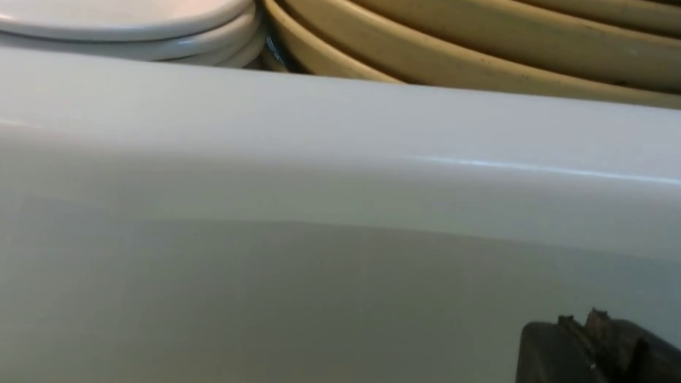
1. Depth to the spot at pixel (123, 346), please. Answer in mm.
207 mm
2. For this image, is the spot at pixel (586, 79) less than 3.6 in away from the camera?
no
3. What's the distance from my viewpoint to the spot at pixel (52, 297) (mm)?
185 mm
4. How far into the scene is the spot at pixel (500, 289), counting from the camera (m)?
0.179 m
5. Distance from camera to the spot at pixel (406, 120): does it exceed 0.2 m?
no
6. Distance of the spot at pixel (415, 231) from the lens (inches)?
6.2 in
